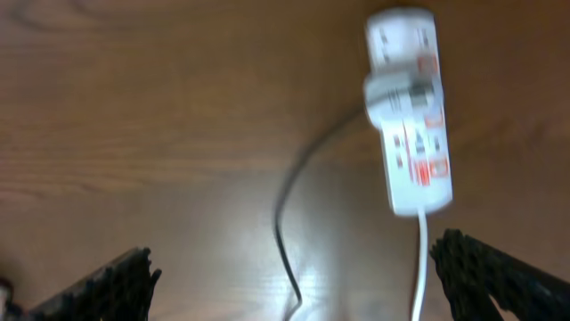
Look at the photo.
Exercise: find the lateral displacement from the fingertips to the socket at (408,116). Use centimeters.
11.7 centimeters to the right
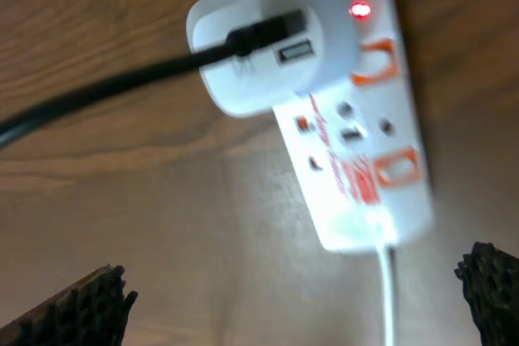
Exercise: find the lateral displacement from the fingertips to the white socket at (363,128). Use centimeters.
4.0 centimeters to the right
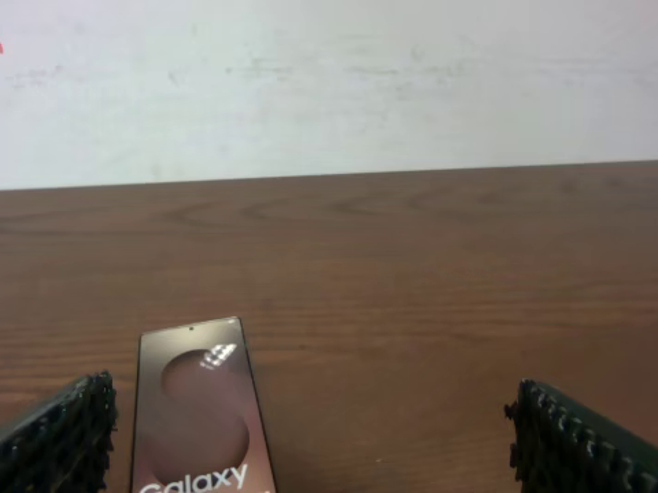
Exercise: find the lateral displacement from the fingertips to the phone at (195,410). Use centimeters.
8.2 centimeters to the left
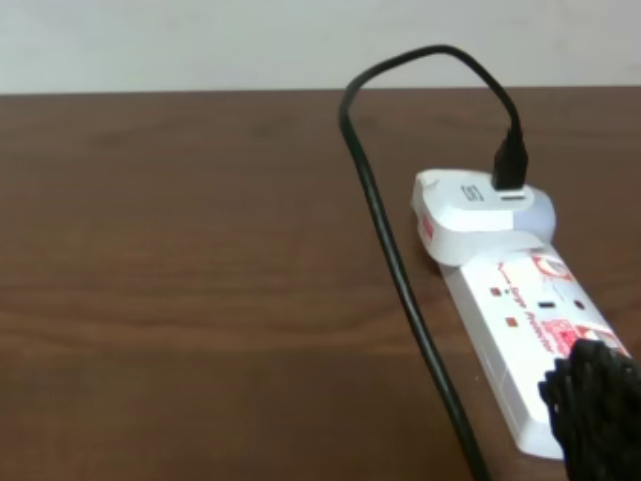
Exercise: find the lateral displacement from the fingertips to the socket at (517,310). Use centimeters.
13.9 centimeters to the right
